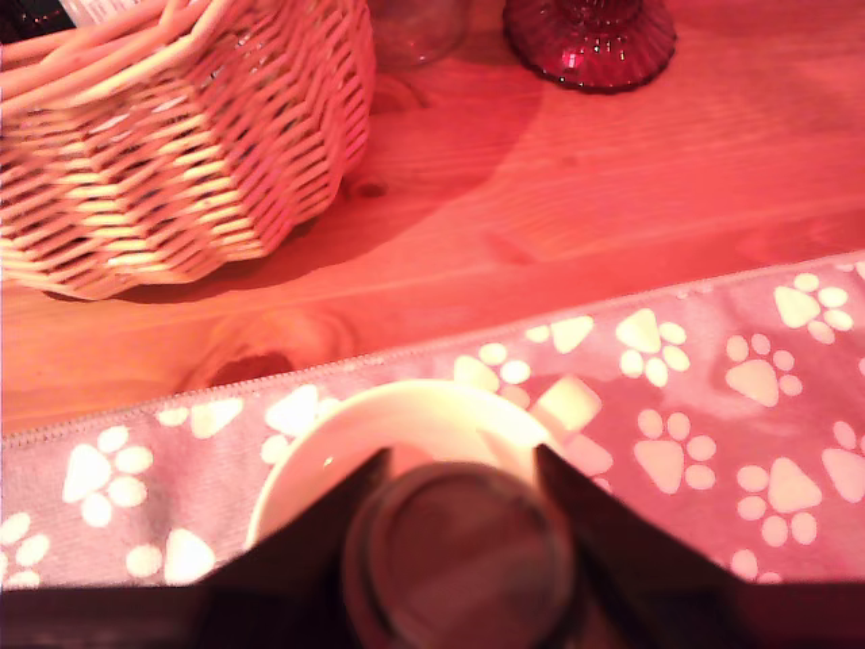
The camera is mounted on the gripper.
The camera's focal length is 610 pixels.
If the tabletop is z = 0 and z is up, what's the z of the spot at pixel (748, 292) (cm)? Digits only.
0.0
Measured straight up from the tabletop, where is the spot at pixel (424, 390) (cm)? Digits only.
8.0
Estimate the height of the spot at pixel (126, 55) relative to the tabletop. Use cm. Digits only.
11.9
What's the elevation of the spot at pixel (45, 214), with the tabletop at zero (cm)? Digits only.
7.7
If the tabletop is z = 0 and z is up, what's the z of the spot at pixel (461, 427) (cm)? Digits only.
7.0
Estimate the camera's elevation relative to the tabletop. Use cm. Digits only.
22.9
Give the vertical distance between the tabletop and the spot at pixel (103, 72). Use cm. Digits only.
11.7
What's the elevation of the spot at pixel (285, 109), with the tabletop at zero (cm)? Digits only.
8.1
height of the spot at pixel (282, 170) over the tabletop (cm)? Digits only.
6.1
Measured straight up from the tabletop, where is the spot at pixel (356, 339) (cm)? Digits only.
0.0
